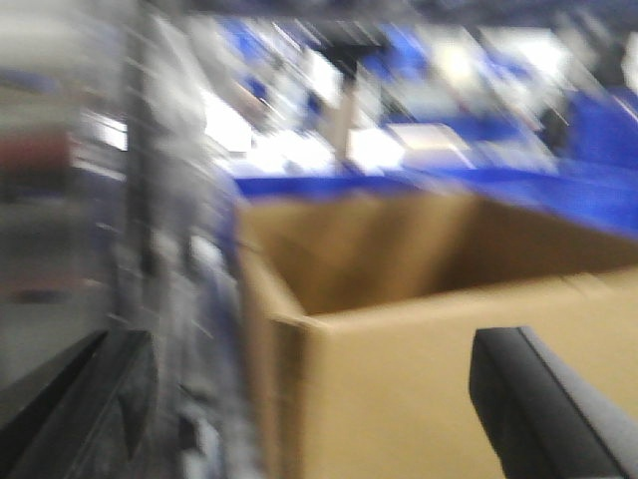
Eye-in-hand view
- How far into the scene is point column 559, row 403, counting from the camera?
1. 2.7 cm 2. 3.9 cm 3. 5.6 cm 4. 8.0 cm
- 4
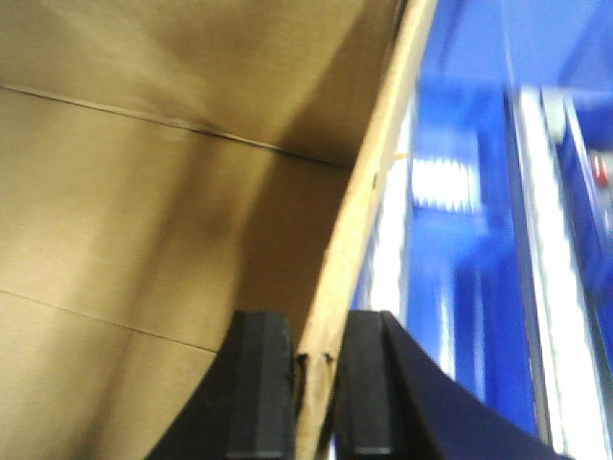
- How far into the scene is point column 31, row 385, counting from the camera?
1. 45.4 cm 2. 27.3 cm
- 2
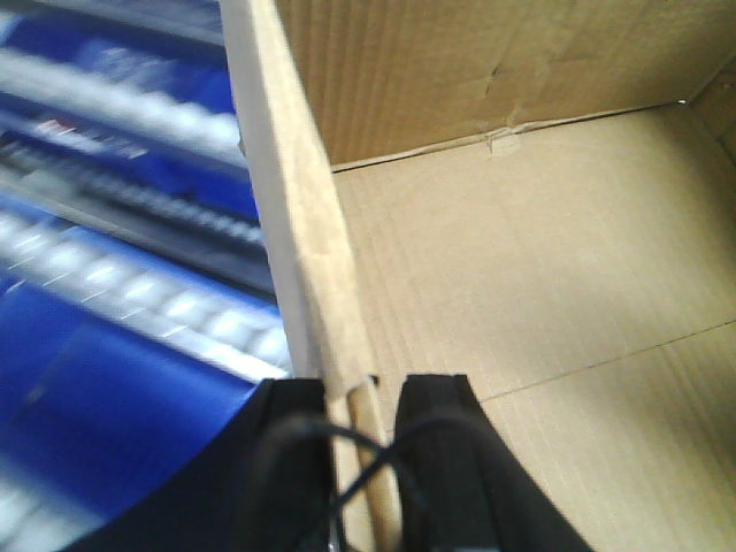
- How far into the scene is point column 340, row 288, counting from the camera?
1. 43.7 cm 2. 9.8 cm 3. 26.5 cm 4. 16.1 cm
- 2
